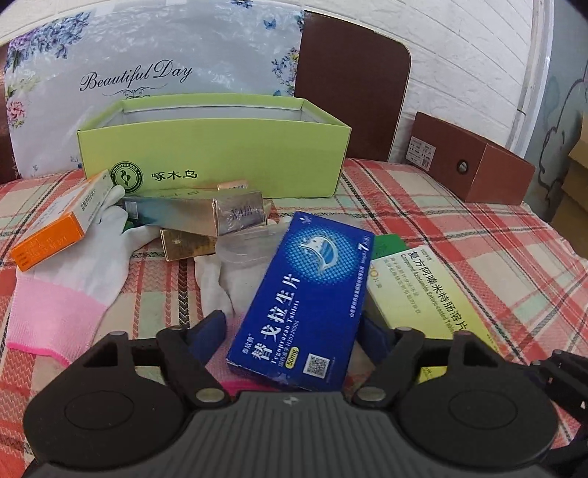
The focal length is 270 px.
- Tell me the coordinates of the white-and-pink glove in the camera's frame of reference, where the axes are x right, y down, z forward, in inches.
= (-1.8, 0.7, 6.6)
